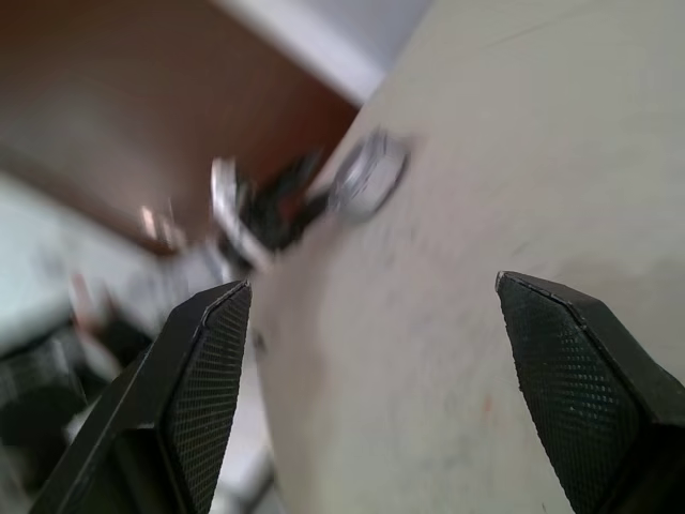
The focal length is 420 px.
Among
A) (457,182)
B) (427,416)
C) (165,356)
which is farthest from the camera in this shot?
(457,182)

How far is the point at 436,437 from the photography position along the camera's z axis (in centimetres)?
19.6

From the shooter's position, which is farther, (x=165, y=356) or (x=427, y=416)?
(x=427, y=416)

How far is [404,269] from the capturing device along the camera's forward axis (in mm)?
298

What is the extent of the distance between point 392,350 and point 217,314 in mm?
196

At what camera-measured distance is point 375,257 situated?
346 millimetres

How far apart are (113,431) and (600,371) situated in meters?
0.072

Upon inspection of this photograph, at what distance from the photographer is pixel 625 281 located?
0.495 feet

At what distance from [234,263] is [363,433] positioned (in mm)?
204

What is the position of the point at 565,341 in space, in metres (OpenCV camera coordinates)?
(0.041, 0.015, 0.074)

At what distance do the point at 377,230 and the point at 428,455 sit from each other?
0.677 feet

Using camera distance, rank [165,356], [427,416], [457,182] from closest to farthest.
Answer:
[165,356] < [427,416] < [457,182]

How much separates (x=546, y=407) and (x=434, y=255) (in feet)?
0.639

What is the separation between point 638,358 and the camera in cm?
6.5

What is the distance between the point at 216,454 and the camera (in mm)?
75

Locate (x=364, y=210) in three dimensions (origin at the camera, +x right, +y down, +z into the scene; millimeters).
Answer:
(26, -44, 402)

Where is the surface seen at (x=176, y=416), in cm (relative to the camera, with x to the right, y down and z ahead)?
(-2.3, 2.3, 5.9)

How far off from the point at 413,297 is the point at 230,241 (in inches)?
7.19

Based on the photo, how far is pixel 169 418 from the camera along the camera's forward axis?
0.190ft

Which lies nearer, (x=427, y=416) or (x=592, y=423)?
(x=592, y=423)

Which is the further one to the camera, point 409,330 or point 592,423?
point 409,330

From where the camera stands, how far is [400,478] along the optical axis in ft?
0.665

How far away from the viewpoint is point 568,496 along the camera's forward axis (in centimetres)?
7.3
